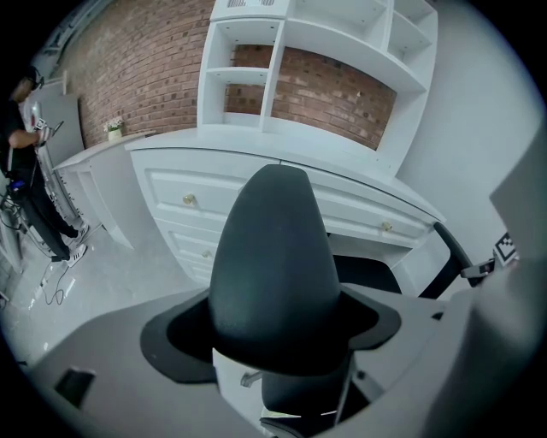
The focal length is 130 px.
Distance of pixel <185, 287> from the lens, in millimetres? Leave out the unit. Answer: 616
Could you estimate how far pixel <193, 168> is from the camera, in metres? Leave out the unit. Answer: 0.222
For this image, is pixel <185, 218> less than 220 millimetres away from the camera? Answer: No.
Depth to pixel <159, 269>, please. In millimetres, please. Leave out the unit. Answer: 634
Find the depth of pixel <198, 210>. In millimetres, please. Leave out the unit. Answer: 297
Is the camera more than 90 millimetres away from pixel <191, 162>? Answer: Yes.
